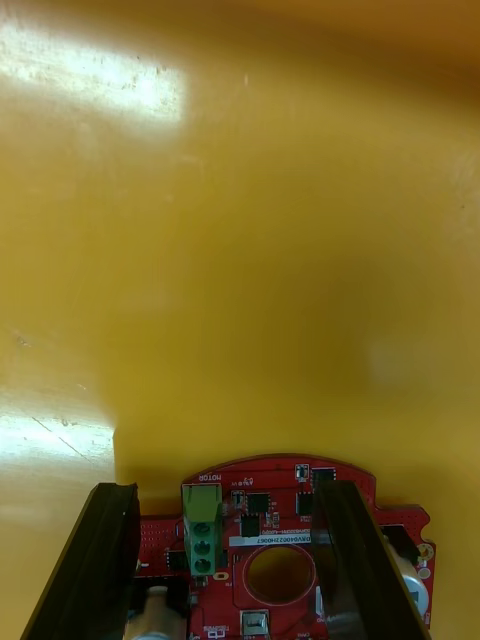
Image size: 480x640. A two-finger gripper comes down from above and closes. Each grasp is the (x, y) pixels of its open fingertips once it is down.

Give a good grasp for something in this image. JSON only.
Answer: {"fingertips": [[146, 520], [262, 520]]}

